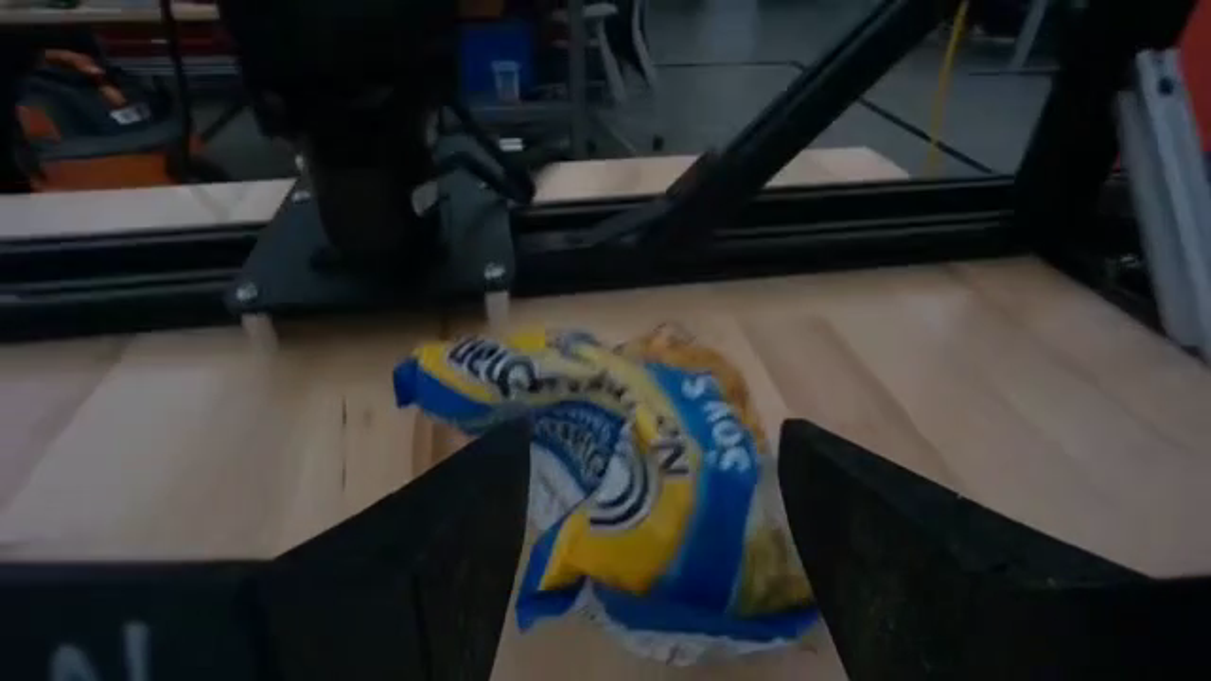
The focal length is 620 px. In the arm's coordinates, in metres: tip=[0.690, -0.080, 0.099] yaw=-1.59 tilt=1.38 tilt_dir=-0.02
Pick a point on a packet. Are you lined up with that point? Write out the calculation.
Packet: pixel (615, 471)
Going straight down, the gripper lands at: (659, 584)
Gap right in the picture ~ -0.009 m
Gap up in the picture ~ 0.021 m
Picture right, in the arm's axes = (cos(yaw), sin(yaw)) = (cos(-1.59), sin(-1.59)) = (-0.019, -1.000)
Picture up, in the arm's axes = (-sin(yaw), cos(yaw)) = (1.000, -0.019)
Move = gap right * picture right + gap up * picture up = -0.009 * (-0.019, -1.000) + 0.021 * (1.000, -0.019) = (0.021, 0.009) m
Target = tip + move = (0.690, -0.080) + (0.021, 0.009) = (0.711, -0.071) m
Distance to move = sqrt(0.021**2 + 0.009**2) = 0.023 m
Lined up (within 0.02 m)? 0.023 >= 0.02, so no
